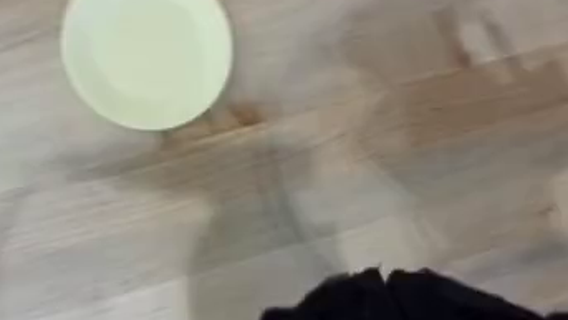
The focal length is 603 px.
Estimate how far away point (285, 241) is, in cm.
44.1
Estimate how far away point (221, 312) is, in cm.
43.8
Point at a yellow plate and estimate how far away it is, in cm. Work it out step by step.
Pixel: (149, 44)
Edge pixels: (60, 30), (232, 59)
Span in pixels = √((232 - 60)² + (59 - 30)²) = 174 px
True span ≈ 11.8 cm
Depth = focal length × true span / span in pixels = 603 × 11.8 / 174 = 40.9 cm
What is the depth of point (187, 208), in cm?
43.1
